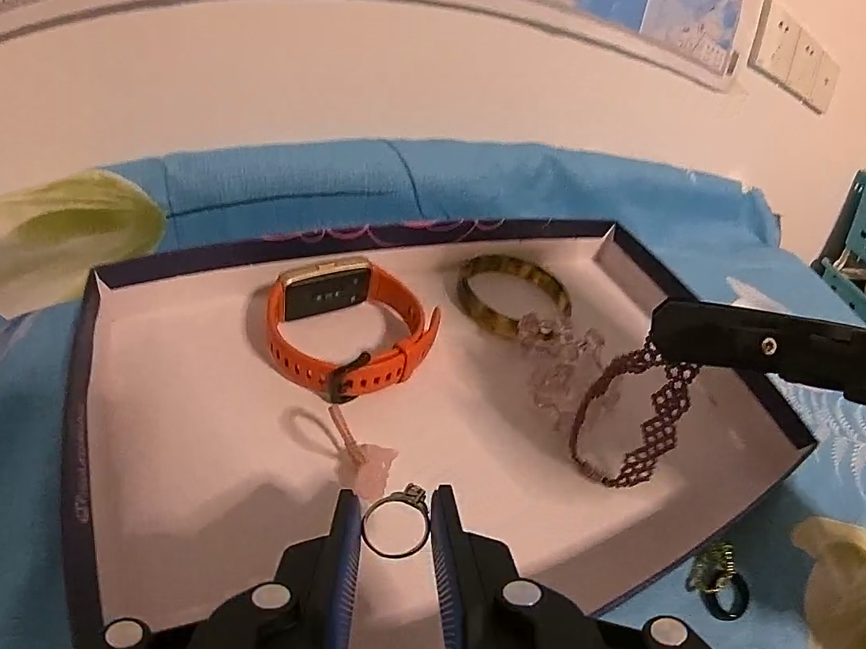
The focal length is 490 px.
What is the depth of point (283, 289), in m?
0.194
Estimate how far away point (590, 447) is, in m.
0.186
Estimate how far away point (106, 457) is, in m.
0.149
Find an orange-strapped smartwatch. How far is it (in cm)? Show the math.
Location: (306, 292)
Edges: (275, 283), (411, 373)
Span in pixels = √((411 - 275)² + (373 - 283)²) = 163 px
Actual span ≈ 6.7 cm
Depth = focal length · actual span / span in pixels = 490 · 6.7 / 163 = 20.1 cm
